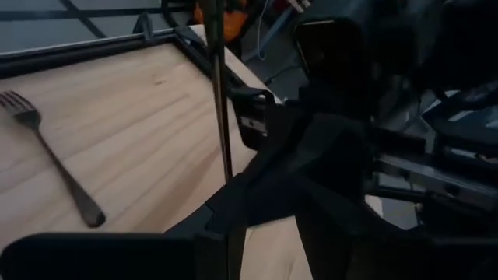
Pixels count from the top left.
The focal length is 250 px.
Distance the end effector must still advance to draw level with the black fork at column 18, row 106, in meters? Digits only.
0.20
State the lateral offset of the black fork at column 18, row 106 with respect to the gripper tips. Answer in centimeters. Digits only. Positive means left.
29
